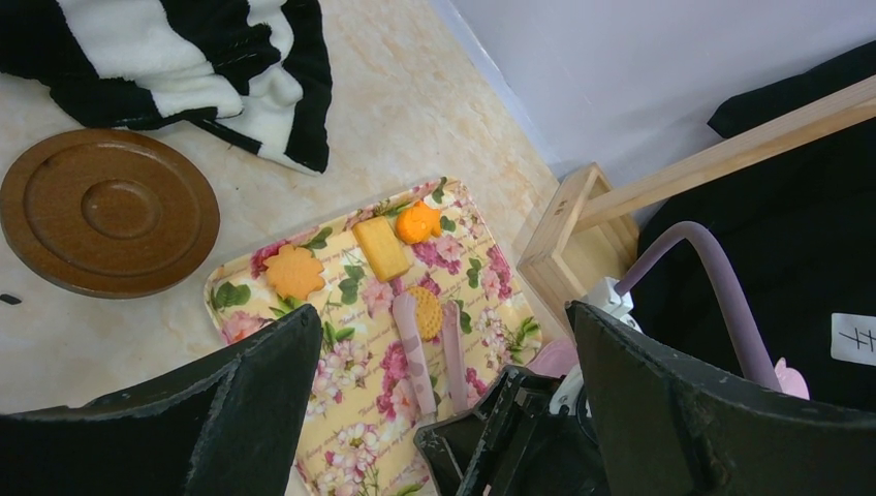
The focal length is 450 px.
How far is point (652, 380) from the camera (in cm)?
8.8
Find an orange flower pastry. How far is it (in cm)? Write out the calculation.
Pixel: (293, 271)
Edges: (274, 291), (314, 256)
Span in the image = sqrt((314 - 274)**2 + (291 - 256)**2) = 53 px
Physical span ~ 3.9 cm
Distance from the camera = focal length * physical span / span in the image = 450 * 3.9 / 53 = 33.1 cm
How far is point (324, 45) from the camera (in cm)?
41.2
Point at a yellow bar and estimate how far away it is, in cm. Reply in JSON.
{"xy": [380, 249], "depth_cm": 39.0}
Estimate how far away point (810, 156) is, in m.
0.515
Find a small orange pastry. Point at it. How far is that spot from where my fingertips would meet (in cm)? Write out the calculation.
Where the fingertips would meet: pixel (445, 306), depth ~ 14.9 cm
Small orange pastry: pixel (418, 221), depth ~ 42.2 cm
Ahead = object depth - fingertip depth = 42.2 - 14.9 = 27.3 cm
Right of the fingertips ~ -2.5 cm
Down from the fingertips ~ -4.5 cm
Distance = sqrt(ahead**2 + right**2 + down**2) = sqrt(27.3**2 + (-2.5)**2 + (-4.5)**2) = 27.8 cm
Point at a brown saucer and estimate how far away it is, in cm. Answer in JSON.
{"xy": [107, 212], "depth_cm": 26.9}
